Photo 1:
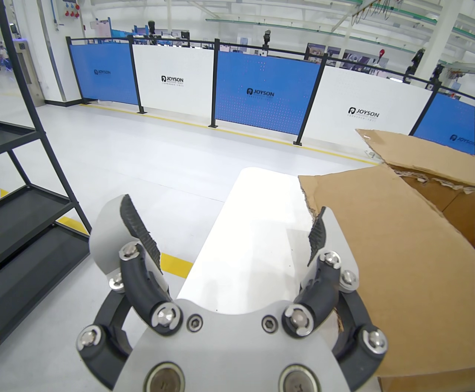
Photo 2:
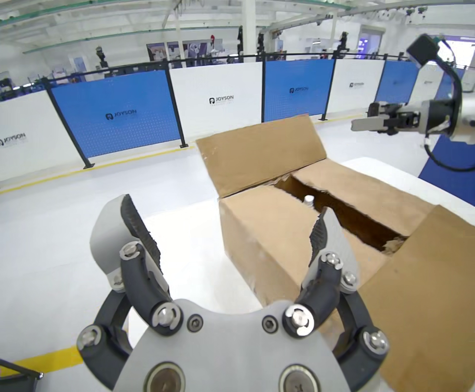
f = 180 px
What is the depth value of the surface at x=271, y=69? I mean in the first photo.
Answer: 7.8 ft
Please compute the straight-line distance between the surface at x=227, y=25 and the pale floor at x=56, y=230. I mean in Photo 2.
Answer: 17.3 ft
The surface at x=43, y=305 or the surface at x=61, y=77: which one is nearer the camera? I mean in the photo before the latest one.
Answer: The surface at x=43, y=305
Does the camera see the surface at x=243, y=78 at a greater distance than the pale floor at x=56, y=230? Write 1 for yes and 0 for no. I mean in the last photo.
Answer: 1
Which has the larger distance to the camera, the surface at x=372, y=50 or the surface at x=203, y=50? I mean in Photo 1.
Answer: The surface at x=372, y=50
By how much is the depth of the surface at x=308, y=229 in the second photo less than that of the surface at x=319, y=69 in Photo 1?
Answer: 6.5 ft
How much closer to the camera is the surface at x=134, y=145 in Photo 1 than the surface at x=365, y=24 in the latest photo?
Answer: 6.7 ft
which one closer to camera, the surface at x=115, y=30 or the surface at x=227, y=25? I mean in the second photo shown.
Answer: The surface at x=115, y=30
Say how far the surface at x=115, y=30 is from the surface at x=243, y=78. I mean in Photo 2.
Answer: 9.9 ft
